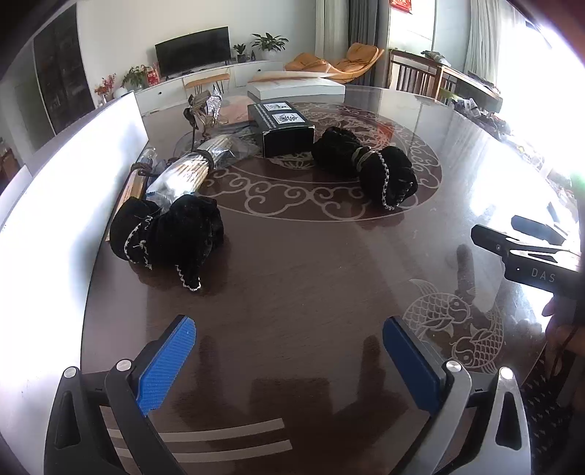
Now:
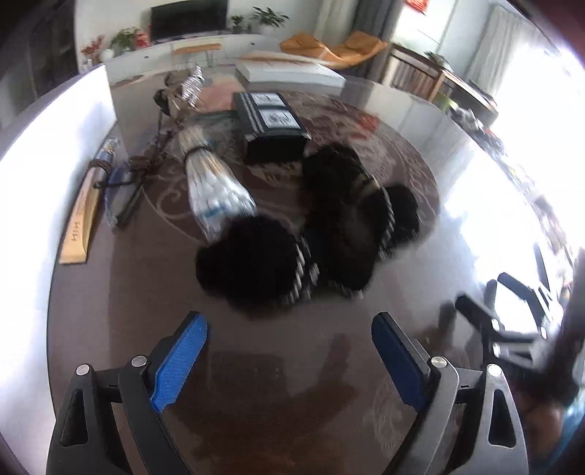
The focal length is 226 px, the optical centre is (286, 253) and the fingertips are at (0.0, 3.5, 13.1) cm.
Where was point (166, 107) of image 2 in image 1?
[194, 122]
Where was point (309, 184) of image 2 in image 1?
[319, 163]
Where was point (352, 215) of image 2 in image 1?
[355, 180]
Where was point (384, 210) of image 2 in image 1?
[379, 167]
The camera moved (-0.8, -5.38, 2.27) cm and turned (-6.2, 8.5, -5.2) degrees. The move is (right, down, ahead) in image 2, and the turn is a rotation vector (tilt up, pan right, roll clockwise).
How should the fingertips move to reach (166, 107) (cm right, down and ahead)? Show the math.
In image 1: (194, 122)
Lens distortion: noticeable, but triangulation still works here
Without the rotation = (194, 122) rotated by (6.2, -8.5, 5.2) degrees = (159, 64)
Disparity in y = 64 - 107 = -43 px
Pixels from centre = 64 - 253 = -189 px
Depth = (focal length · move down - pixels from centre · move ahead) / disparity = (226 · (-5.38) - (-189) · 2.27) / (-43) = (-1215.88 - (-429.03)) / (-43) = -786.85 / (-43) = 18.3 cm
Right of the camera ≈ -13.1 cm
Down from the camera ≈ -16.0 cm
From the fingertips = (right, down, depth) - fingertips = (-13.1, -16.0, 18.3) - (0.0, 3.5, 13.1) = (-13.1, -19.5, 5.2) cm
If I closed now, would that point be between the fingertips? no
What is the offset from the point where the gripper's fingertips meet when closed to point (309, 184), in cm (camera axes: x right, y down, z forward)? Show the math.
In image 1: (319, 163)
Lens distortion: too large to triangulate
Depth ≈ 18.5 cm
Right of the camera ≈ 2.0 cm
Down from the camera ≈ -5.9 cm
From the fingertips = (right, down, depth) - fingertips = (2.0, -5.9, 18.5) - (0.0, 3.5, 13.1) = (2.0, -9.4, 5.4) cm
If I closed now, would that point be between the fingertips? no
